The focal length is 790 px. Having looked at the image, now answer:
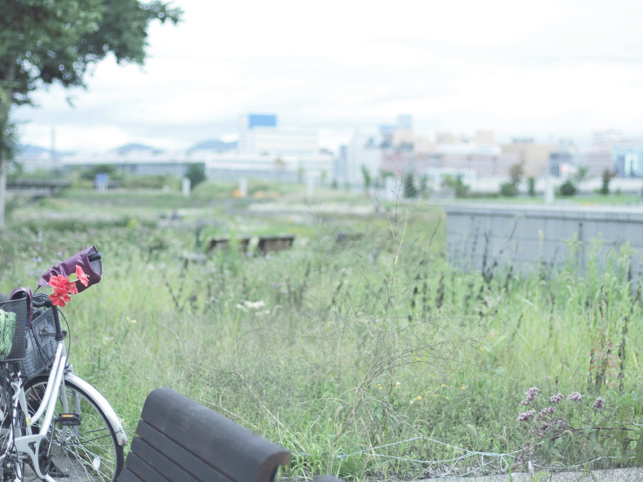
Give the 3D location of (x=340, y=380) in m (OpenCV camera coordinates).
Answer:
(0.13, 0.90, 5.08)

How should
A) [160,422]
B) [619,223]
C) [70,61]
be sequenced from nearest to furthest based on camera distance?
[160,422], [619,223], [70,61]

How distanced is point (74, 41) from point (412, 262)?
18.0 m

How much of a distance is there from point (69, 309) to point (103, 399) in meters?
3.88

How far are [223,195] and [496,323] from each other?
72.6 meters

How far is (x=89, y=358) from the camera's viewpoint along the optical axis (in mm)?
6195

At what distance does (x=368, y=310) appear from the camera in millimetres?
6996

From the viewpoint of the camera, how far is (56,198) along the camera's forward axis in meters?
71.1

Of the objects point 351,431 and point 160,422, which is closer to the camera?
point 160,422

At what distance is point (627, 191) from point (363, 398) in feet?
220

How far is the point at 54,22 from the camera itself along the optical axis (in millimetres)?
15196

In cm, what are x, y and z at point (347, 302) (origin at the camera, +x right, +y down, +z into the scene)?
(24, 55, 704)

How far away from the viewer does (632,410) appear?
4591 mm

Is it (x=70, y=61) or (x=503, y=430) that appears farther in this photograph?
(x=70, y=61)

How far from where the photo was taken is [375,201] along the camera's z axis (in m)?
5.91

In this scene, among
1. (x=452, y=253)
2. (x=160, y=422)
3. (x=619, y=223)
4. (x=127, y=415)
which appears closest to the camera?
(x=160, y=422)

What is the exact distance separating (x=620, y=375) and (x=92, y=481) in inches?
135

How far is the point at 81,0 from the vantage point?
16.0 m

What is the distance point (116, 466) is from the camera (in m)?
4.11

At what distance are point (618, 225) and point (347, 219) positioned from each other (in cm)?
2417

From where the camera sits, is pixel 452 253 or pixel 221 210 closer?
pixel 452 253

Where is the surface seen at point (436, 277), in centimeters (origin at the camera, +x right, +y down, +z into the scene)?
(124, 40, 848)

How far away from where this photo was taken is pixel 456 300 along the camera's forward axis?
803 centimetres
